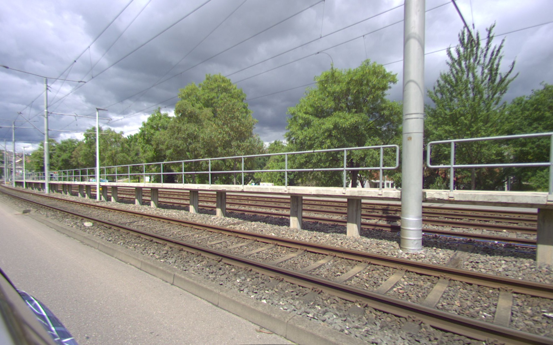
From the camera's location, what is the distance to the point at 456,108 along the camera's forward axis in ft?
64.6

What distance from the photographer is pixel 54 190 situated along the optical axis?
2670 cm

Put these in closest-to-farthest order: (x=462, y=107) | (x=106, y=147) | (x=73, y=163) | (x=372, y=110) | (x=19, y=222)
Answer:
(x=19, y=222)
(x=462, y=107)
(x=372, y=110)
(x=106, y=147)
(x=73, y=163)

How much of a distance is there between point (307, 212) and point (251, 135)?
1729 centimetres

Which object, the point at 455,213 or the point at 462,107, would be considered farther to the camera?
the point at 462,107

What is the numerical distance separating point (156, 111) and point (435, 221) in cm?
3669

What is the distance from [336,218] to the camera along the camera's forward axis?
9.29 metres

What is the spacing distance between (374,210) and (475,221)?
315 centimetres

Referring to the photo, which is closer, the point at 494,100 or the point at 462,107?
the point at 462,107

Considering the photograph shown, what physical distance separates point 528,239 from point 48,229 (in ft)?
39.5

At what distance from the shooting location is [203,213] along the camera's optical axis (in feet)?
36.6

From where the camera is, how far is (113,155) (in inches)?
1985

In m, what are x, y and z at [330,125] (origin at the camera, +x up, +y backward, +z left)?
(3.74, -23.77, -4.82)

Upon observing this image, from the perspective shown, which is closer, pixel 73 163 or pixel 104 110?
pixel 104 110

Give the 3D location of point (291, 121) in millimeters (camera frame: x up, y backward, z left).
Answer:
(4888, -28846, -1917)

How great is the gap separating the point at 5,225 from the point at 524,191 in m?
13.1

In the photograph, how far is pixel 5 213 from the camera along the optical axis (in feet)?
40.1

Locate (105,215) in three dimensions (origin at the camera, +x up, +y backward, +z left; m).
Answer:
(-1.69, -11.30, 6.54)

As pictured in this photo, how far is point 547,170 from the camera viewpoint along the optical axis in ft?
97.0

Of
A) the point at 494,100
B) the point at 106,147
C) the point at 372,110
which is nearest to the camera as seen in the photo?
the point at 494,100

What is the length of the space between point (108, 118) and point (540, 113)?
49.3 meters

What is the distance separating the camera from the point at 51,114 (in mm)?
24925

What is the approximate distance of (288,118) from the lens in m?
30.1
